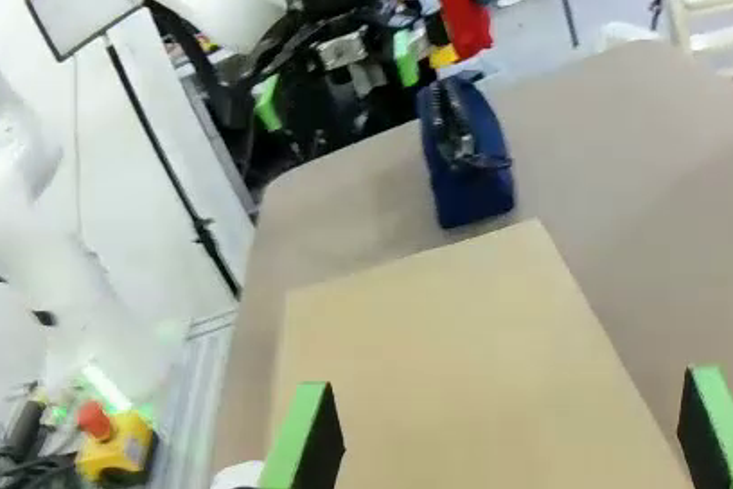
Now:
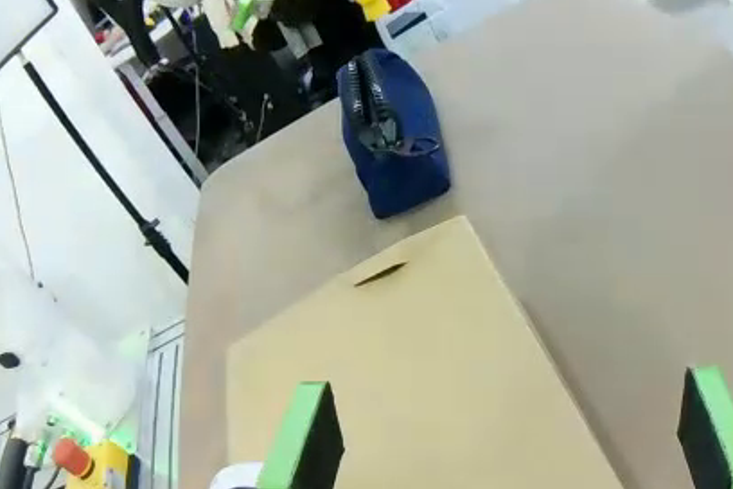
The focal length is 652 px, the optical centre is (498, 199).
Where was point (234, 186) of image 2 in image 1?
[304, 187]
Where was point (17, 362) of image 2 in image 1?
[55, 321]
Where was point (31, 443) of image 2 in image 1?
[52, 404]
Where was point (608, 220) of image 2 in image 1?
[660, 246]
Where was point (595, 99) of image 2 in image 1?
[655, 145]
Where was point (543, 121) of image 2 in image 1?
[605, 159]
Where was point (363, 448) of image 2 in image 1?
[427, 397]
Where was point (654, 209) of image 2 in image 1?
[704, 241]
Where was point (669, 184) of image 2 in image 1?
[718, 221]
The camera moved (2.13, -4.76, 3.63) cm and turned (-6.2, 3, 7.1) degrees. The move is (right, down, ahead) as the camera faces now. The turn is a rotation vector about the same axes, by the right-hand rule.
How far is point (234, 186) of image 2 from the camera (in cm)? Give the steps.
Match in image 1: (304, 187)
Lens distortion: too large to triangulate
Depth by eye ≈ 68.1 cm
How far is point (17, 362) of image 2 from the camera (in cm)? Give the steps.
Match in image 1: (55, 321)
Lens distortion: too large to triangulate
Depth by eye ≈ 61.7 cm
